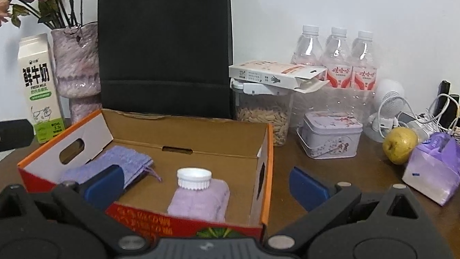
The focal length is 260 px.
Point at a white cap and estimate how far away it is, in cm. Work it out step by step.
Location: (194, 178)
Edge pixels: (177, 178), (210, 178)
Span in the image = 210 - 177 = 33 px
Physical span: about 3.8 cm
Distance from the camera = focal length * physical span / span in the image = 260 * 3.8 / 33 = 29.9 cm
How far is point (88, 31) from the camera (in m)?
0.446
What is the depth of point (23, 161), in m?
0.285
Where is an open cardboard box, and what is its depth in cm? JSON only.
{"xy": [207, 140], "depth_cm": 44.0}
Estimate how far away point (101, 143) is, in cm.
45.7
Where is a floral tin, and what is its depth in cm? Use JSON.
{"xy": [330, 138], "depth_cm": 40.4}
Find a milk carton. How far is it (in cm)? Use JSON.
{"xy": [39, 90], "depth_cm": 45.2}
